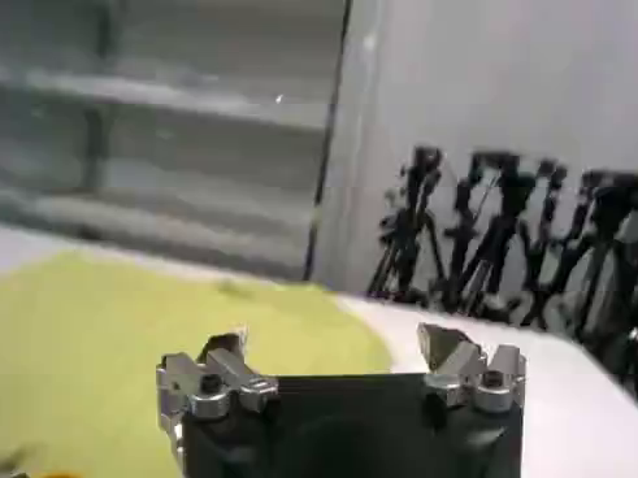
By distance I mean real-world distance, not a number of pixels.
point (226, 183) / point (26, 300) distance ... 1167 millimeters
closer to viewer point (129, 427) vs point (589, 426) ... Point (129, 427)
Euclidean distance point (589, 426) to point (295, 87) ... 1334 millimeters
